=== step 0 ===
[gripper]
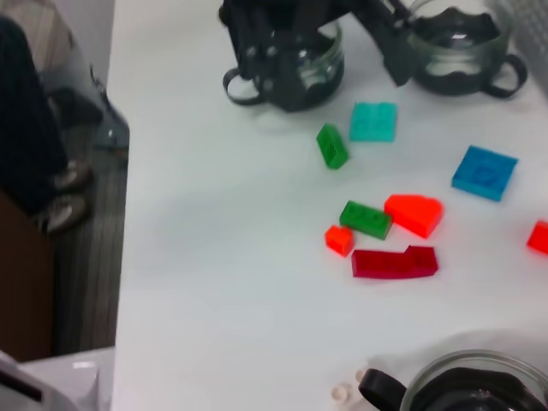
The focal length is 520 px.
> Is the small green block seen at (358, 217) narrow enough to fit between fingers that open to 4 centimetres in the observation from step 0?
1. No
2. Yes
2. Yes
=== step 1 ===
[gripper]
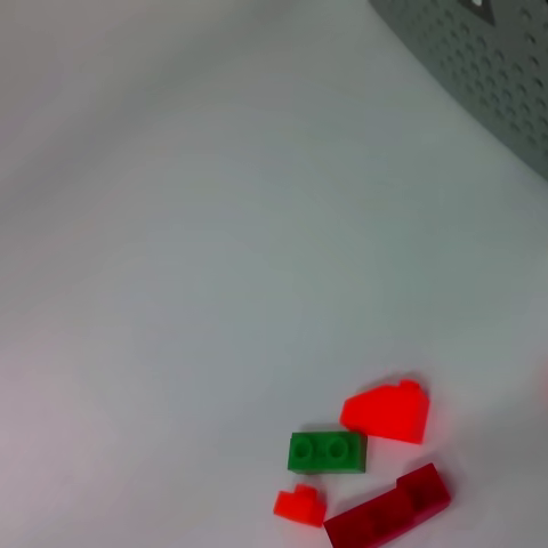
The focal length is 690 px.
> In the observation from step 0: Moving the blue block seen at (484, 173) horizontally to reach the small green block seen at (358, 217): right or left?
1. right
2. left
2. left
